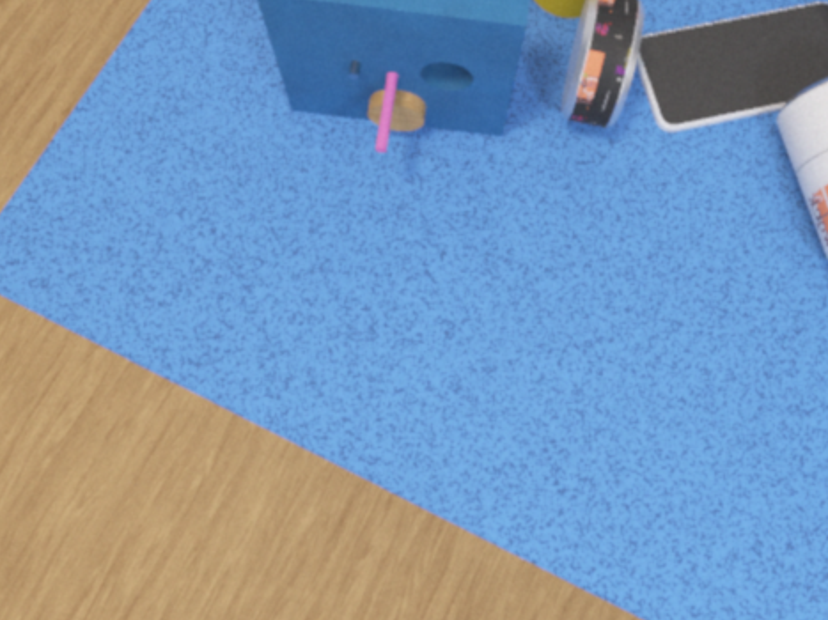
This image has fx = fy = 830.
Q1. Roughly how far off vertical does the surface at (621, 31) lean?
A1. 84 deg.

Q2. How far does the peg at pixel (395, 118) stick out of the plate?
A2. 1.1 centimetres.

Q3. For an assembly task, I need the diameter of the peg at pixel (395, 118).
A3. 3.7 centimetres.

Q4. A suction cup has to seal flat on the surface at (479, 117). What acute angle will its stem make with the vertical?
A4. 90 deg.

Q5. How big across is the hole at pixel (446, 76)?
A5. 3.2 centimetres.

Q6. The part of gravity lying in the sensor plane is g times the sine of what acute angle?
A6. 14 deg.

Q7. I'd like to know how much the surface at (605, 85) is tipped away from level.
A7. 53 deg.

